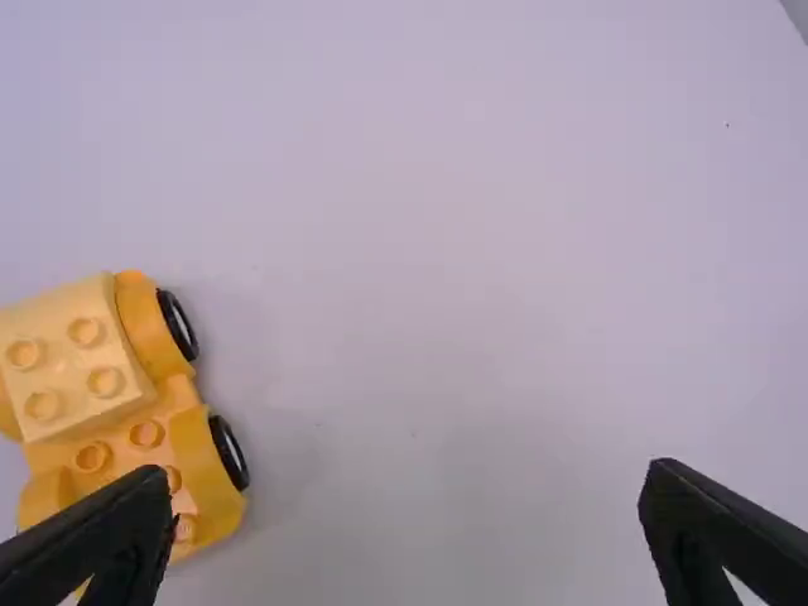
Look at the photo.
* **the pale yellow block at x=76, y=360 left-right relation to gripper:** Left
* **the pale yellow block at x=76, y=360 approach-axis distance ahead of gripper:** 5 cm
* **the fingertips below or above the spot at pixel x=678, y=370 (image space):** Below
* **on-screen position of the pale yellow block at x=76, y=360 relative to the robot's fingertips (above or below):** Above
